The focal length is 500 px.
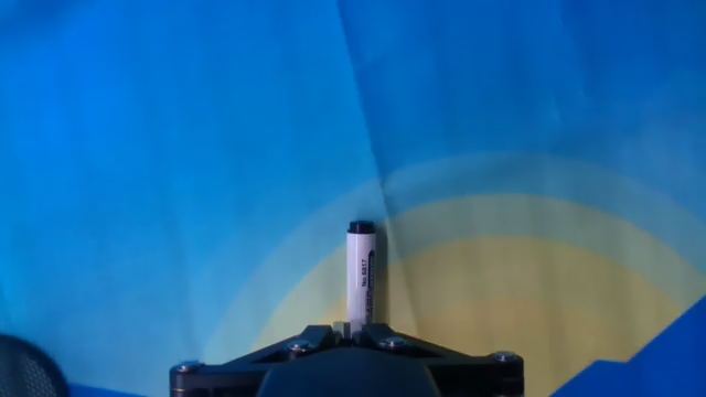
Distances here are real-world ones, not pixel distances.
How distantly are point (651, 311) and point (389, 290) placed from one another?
14.7cm

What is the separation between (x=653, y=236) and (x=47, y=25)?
13.61 inches

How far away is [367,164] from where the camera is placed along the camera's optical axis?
272mm

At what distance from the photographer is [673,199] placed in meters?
0.278

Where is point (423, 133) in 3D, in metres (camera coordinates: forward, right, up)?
(0.271, 0.036, 0.033)

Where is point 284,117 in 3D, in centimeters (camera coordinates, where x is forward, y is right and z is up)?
(26.9, -3.9, 4.1)

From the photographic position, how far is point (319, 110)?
269 millimetres

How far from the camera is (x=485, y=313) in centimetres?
27.8

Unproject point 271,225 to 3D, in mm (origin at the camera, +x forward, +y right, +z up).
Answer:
(272, -46, -17)

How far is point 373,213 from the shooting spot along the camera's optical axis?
273 millimetres

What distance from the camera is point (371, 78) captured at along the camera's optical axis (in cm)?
26.9

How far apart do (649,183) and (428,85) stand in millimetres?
134

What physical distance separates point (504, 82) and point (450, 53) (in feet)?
0.109

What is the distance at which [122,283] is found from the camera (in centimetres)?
27.1

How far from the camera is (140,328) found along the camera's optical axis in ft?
0.895

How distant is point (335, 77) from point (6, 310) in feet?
0.717

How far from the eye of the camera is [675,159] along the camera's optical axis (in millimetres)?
276

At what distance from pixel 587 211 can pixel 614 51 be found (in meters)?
0.088
